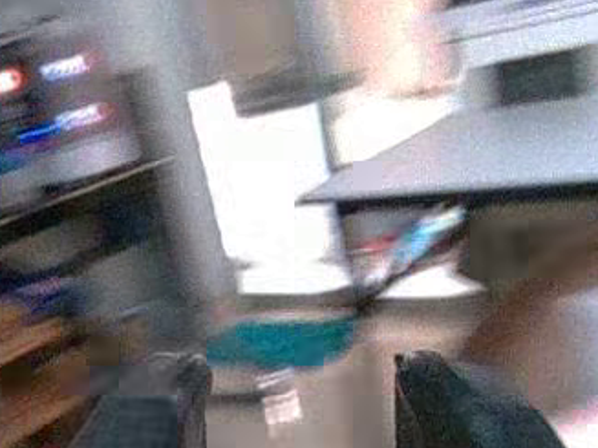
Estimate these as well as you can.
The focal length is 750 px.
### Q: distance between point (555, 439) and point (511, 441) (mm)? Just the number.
5

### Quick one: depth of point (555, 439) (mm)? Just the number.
73

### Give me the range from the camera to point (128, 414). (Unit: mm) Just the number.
72

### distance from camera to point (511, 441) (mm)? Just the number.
72

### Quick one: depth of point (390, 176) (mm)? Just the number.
1088

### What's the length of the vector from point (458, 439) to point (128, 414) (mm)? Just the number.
33

